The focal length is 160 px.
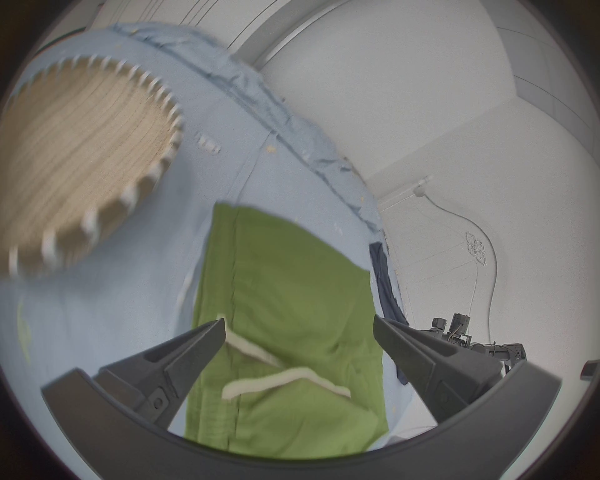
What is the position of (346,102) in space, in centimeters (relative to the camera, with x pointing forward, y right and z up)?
(111.6, 40.5, 119.3)

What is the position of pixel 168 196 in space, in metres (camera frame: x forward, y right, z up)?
(0.152, -0.152, 0.051)

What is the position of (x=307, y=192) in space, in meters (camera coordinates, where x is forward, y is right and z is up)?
(0.439, 0.021, 0.132)

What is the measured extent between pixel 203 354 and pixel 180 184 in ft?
0.638

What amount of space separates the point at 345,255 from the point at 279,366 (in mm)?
358

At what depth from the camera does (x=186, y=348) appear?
0.053m

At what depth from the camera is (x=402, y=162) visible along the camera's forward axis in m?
1.437

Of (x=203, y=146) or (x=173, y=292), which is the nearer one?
(x=173, y=292)

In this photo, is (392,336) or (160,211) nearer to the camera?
(392,336)

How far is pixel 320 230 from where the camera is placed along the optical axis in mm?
404

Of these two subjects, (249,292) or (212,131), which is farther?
(212,131)

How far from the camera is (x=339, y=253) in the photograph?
1.356ft

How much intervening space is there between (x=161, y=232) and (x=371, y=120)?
68.69 inches

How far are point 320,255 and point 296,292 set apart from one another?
12.7cm

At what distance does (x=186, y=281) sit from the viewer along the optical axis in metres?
0.136

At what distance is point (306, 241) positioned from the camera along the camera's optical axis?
0.973ft

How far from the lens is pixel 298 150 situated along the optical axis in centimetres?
50.8

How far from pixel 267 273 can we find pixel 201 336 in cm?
12.0

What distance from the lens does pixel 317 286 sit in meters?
0.247

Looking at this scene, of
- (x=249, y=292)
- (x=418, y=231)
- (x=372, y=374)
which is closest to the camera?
(x=249, y=292)

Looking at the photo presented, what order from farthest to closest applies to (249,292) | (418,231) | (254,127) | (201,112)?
(418,231) > (254,127) > (201,112) > (249,292)

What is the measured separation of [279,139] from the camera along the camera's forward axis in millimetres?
463

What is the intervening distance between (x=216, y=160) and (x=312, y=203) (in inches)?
10.58
